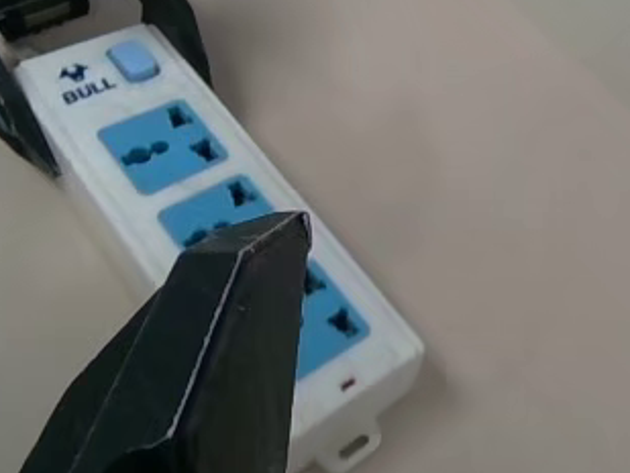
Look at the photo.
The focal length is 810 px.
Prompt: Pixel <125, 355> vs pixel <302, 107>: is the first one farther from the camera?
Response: Nope.

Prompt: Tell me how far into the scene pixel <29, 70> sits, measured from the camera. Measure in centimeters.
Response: About 31.2 centimetres.

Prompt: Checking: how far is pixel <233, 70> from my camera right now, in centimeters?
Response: Roughly 36.0 centimetres from the viewpoint.

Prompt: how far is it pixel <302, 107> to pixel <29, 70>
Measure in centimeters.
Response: Just about 10.8 centimetres.

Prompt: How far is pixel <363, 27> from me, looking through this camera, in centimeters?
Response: Around 38.7 centimetres.

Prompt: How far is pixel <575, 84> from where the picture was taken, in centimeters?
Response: 38.2 centimetres or so.

